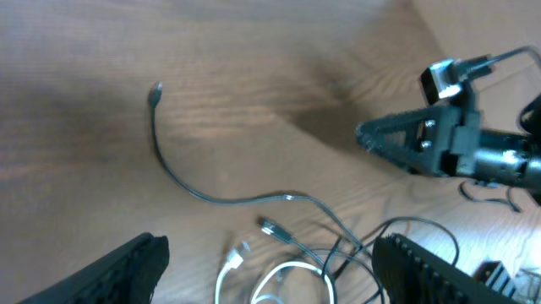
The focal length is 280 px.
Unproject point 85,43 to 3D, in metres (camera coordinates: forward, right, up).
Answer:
(0.329, -0.226, 0.132)

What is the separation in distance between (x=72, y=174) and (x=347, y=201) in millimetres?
358

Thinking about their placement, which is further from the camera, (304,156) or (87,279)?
(304,156)

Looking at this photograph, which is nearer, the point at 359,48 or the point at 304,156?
the point at 304,156

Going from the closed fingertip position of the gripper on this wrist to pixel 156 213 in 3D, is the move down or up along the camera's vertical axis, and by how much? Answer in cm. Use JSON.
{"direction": "down", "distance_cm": 3.2}

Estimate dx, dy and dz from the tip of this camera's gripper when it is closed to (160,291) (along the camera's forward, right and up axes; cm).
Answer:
(17.6, -11.1, -10.5)

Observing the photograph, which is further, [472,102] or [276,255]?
[276,255]

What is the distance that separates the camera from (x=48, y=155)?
0.27 m

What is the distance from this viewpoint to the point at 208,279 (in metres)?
0.30

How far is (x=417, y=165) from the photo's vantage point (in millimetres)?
264

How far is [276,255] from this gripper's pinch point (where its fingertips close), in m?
0.27

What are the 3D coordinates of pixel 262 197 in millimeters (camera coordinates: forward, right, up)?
(363, -13, -59)

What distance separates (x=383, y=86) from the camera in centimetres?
59.6

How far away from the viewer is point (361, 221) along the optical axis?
0.43 meters

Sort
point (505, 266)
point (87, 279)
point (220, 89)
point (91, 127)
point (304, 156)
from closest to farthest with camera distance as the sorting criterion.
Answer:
point (87, 279), point (91, 127), point (220, 89), point (304, 156), point (505, 266)

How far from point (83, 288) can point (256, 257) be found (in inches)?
11.23

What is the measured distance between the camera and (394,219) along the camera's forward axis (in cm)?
46.0

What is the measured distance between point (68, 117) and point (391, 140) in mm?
341

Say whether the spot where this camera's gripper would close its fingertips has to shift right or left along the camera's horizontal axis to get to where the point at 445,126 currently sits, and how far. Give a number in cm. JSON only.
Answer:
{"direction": "right", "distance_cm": 16.3}

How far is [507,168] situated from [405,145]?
0.312 ft

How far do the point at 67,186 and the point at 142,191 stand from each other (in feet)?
0.22

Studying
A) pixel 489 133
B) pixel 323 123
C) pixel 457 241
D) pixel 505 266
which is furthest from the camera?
pixel 505 266

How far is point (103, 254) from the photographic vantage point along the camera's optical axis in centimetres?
26.1

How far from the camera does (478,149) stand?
26.4cm

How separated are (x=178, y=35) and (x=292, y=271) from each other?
36.3 cm

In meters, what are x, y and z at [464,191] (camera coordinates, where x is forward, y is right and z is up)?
(0.590, 0.416, -0.084)

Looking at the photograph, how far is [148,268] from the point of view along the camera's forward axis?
3.65 inches
